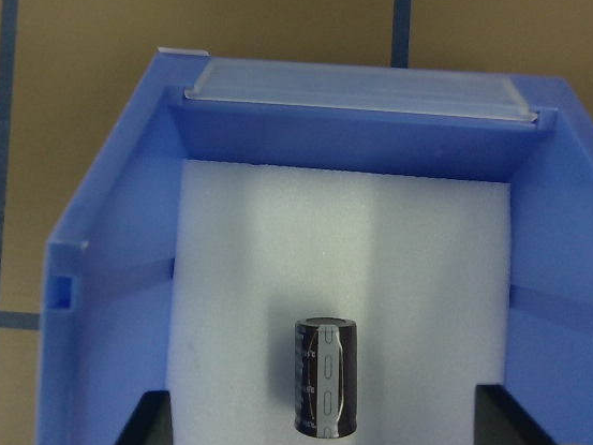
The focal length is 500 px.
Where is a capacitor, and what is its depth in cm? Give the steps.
Position in the image: (324, 339)
Opposite edges: (295, 377), (356, 377)
Size in the image = 356 - 295 = 61 px
Physical size ≈ 3.0 cm
Distance = focal length * physical size / size in the image = 500 * 3.0 / 61 = 24.6 cm
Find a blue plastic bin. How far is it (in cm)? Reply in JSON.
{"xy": [519, 130], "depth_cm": 22.9}
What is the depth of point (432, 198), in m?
0.269
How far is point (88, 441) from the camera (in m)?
0.179
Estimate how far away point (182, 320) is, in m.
0.273
